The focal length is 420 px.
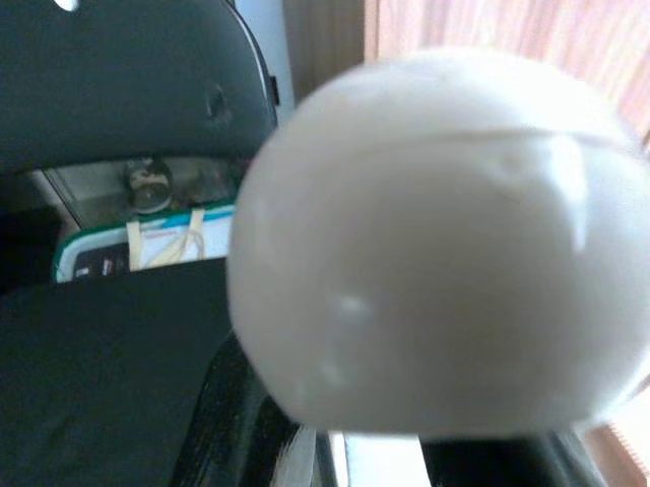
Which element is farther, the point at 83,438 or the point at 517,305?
the point at 83,438

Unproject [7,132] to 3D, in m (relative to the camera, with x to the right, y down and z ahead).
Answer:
(-0.289, -0.100, 0.367)

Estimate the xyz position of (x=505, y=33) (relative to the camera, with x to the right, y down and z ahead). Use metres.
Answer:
(0.230, -0.277, 0.541)

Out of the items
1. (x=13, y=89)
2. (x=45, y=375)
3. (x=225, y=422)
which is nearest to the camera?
(x=225, y=422)

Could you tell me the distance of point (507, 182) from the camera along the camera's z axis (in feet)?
0.223

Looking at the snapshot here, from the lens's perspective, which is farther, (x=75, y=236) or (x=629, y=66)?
(x=75, y=236)

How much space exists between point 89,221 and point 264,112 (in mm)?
608

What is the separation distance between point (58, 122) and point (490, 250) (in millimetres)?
425

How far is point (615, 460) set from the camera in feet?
2.206

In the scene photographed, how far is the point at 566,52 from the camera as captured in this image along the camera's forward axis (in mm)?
591

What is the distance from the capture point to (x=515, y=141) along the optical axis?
7.3 centimetres

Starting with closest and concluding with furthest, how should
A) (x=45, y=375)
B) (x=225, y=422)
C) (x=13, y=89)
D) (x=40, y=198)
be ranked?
(x=225, y=422) → (x=13, y=89) → (x=45, y=375) → (x=40, y=198)

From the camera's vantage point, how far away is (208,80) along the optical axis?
37.8 centimetres

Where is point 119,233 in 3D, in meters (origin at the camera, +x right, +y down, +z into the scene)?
(-0.419, -0.020, 0.815)

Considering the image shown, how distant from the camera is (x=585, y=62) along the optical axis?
61.4 centimetres

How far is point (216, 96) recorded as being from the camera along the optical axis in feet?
1.257

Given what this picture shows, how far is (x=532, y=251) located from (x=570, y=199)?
0.014m

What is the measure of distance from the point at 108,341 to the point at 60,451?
0.117 meters

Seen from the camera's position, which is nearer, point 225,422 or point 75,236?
point 225,422

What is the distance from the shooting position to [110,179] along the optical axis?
928mm

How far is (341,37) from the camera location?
57.5cm

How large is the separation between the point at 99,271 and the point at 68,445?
0.453 m
